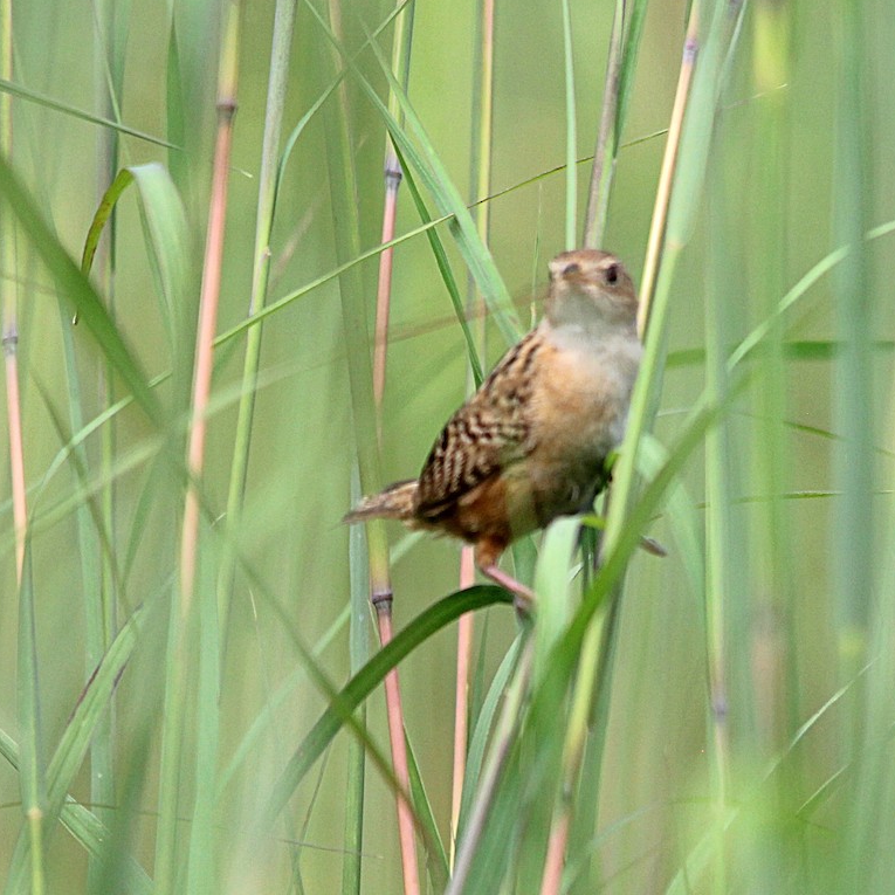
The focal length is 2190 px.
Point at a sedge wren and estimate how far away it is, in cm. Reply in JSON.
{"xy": [530, 422], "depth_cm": 54.4}
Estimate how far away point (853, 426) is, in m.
0.354
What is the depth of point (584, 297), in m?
0.542
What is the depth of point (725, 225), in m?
0.371
